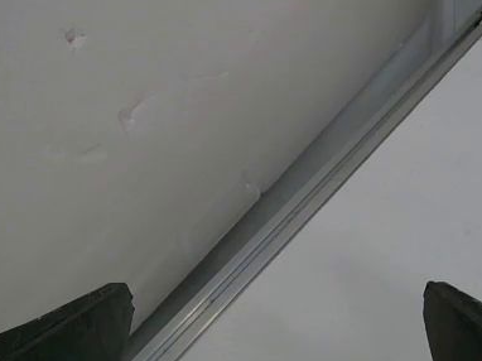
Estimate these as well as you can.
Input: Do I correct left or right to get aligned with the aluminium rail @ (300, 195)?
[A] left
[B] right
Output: B
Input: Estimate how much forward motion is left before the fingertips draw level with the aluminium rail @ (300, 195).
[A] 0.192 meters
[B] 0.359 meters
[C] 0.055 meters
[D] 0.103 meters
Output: A
